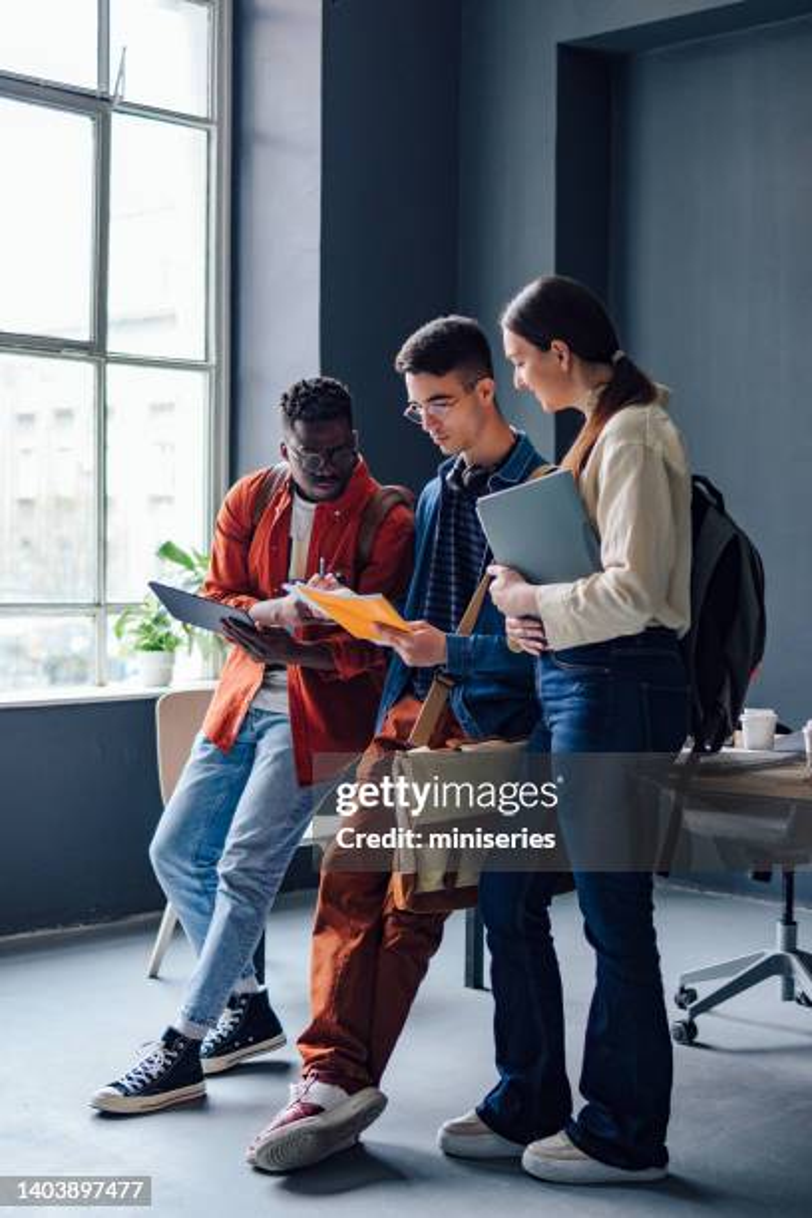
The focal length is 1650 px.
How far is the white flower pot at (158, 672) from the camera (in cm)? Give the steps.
Edges: (136, 668), (174, 668)
Real size: about 12.8 cm
Size in pixels = 174 - 136 = 38 px
Depth = focal length * real size / size in pixels = 1650 * 12.8 / 38 = 555.8 cm
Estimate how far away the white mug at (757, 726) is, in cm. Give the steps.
Edges: (759, 708), (759, 750)
Real size: about 10.3 cm
Size in pixels = 750 - 708 = 42 px
Depth = focal length * real size / size in pixels = 1650 * 10.3 / 42 = 404.6 cm
